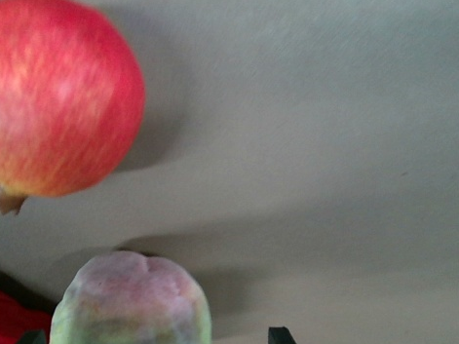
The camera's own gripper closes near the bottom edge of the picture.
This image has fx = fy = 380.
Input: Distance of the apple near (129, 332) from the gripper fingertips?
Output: It measures 1.8cm.
